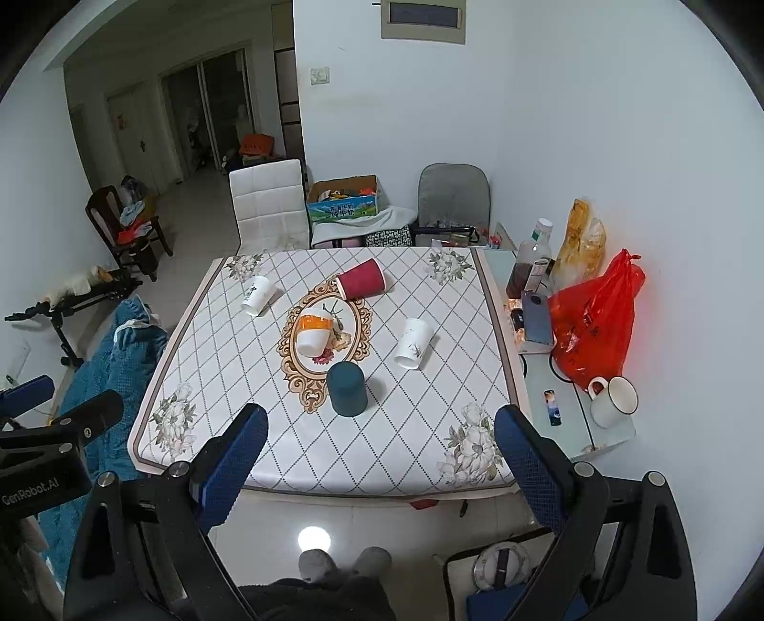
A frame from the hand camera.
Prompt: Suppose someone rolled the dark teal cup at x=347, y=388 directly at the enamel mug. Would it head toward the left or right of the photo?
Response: Right.

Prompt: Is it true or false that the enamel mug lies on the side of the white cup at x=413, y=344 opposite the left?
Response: True.

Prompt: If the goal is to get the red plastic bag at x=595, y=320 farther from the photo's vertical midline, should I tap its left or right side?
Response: Left.

